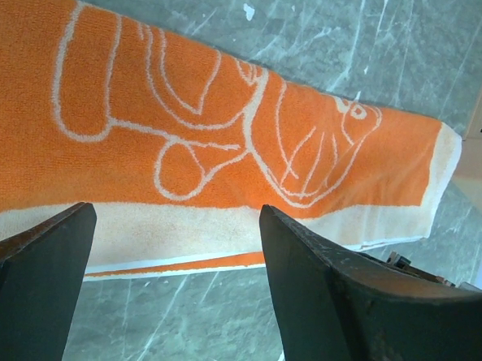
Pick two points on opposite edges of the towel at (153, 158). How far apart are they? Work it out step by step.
True span ≈ 17.5 cm
Edges: (153, 27), (153, 273)
Span in the image = 273 - 27 = 246 px
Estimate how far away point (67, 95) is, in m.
0.205
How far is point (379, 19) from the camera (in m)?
0.382
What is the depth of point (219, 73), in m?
0.262
